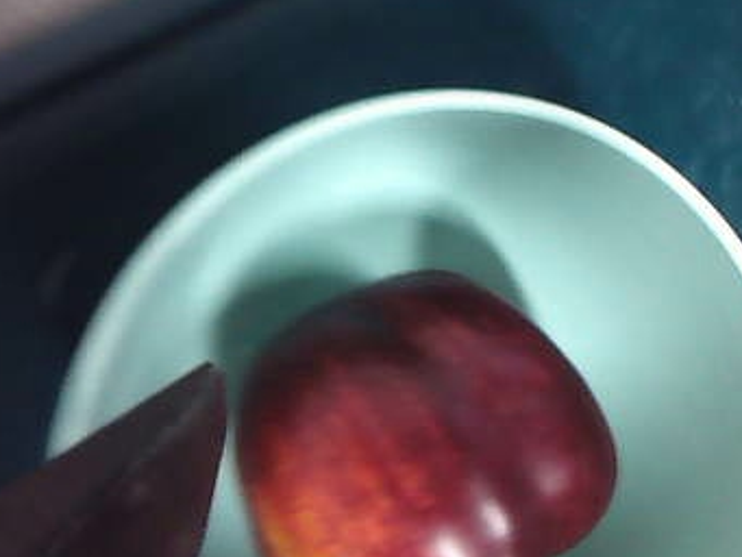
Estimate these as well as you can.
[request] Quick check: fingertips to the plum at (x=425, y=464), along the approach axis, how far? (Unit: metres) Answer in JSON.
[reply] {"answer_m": 0.03}
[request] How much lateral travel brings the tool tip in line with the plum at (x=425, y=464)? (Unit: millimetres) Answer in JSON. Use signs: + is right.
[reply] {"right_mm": -14}
